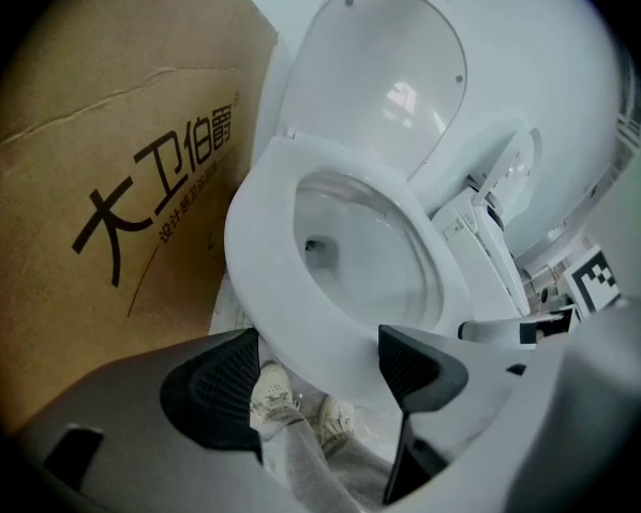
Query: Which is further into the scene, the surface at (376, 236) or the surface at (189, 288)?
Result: the surface at (376, 236)
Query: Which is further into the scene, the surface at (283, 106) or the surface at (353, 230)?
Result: the surface at (353, 230)
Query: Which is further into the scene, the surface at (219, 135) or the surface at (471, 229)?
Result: the surface at (471, 229)
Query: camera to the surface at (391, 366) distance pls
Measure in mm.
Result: 72 mm
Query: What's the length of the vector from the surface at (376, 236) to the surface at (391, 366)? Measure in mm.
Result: 336 mm
